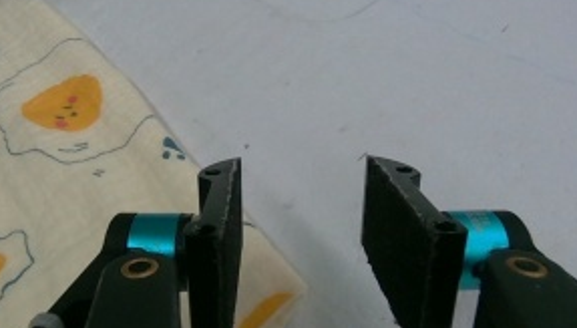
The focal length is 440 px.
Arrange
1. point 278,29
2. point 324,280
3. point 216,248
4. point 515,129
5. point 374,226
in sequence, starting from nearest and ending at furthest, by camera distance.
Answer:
1. point 216,248
2. point 374,226
3. point 324,280
4. point 515,129
5. point 278,29

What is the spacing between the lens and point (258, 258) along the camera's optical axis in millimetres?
132

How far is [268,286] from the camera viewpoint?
0.12 meters

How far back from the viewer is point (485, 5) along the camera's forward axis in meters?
0.20

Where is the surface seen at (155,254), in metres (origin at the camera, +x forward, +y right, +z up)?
(0.070, -0.022, -0.015)

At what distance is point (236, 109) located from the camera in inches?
7.17

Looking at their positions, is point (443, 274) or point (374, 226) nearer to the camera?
point (443, 274)

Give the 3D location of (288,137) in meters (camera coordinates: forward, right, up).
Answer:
(0.170, 0.000, 0.010)

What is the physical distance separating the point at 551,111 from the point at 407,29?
6.8 centimetres

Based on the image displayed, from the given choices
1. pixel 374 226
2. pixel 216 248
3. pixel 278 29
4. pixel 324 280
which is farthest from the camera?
pixel 278 29

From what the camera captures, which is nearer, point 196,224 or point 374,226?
point 196,224

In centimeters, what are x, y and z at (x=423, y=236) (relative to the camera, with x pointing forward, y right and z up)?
(7.5, 2.3, -1.2)

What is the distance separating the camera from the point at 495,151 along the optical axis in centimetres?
15.6

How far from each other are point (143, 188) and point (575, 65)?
0.557 ft

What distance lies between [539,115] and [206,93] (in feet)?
0.42

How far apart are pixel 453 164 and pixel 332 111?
0.05 m

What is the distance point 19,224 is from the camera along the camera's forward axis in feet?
0.52

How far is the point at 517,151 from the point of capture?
6.12 inches

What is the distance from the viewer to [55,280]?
0.14 m

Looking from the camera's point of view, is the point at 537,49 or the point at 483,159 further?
the point at 537,49

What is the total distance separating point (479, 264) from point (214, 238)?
0.05 meters

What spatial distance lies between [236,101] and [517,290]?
0.14 metres

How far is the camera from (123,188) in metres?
0.16
